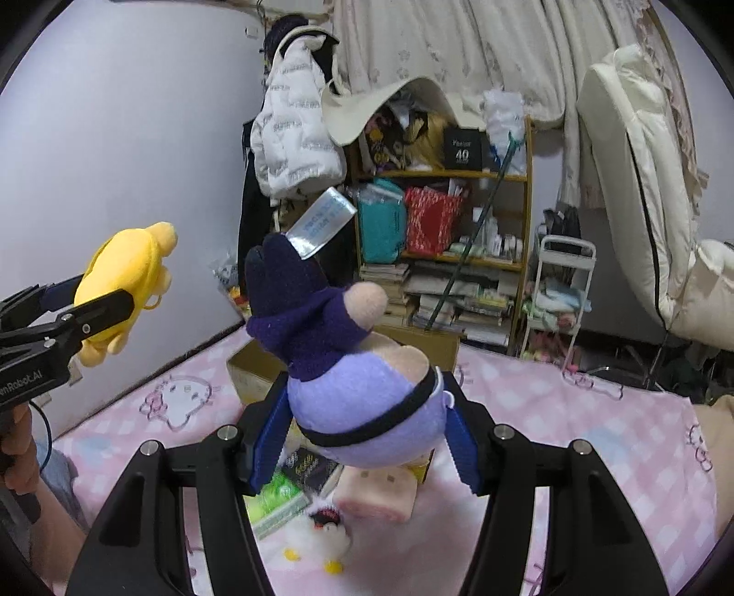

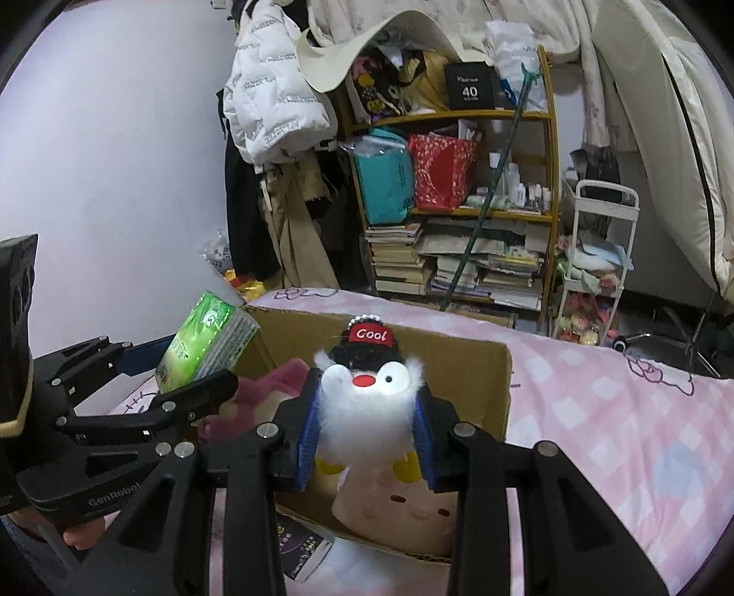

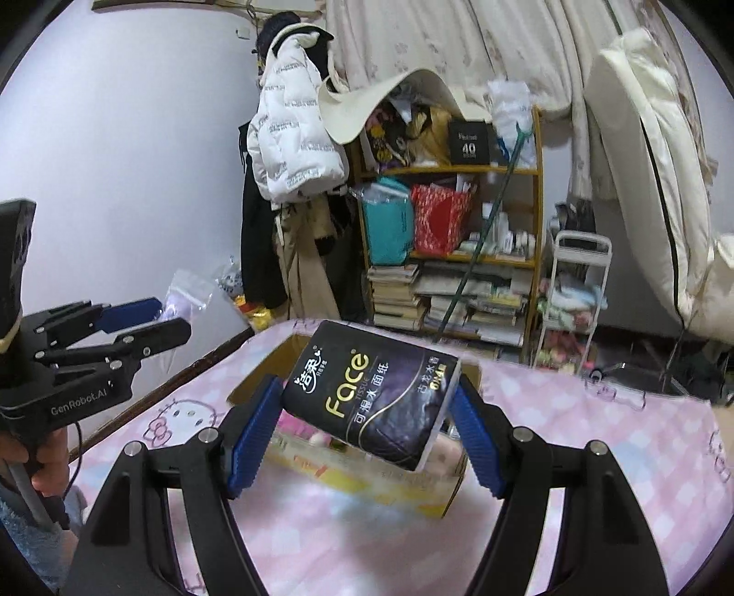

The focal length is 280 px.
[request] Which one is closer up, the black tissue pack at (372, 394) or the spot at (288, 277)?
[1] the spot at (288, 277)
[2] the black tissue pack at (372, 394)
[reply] [2]
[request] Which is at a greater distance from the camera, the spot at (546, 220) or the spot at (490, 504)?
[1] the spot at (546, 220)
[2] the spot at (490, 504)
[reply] [1]
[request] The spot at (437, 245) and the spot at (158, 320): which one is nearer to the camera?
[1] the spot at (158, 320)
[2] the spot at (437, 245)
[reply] [1]
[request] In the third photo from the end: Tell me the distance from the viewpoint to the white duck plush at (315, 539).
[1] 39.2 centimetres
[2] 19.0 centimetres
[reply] [2]
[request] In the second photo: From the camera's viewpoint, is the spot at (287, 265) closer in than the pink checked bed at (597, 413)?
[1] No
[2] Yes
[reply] [1]
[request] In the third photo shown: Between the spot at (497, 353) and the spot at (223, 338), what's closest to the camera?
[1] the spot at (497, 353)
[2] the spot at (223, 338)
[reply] [1]
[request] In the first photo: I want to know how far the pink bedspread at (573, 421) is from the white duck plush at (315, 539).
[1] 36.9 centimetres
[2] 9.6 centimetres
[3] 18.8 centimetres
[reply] [1]
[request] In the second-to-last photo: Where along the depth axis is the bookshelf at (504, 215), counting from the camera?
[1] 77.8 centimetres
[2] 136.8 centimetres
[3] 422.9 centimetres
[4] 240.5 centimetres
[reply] [1]
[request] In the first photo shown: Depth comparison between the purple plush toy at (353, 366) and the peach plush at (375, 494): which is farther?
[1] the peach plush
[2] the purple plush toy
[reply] [1]
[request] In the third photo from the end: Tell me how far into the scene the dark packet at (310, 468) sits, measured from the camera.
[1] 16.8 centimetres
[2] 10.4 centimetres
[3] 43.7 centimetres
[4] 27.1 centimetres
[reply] [4]
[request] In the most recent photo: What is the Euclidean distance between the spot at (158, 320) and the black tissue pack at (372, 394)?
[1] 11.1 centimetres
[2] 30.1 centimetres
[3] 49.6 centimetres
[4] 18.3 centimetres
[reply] [4]
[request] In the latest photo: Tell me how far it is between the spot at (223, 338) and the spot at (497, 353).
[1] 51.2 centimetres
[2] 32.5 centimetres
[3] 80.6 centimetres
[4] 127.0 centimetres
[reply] [4]
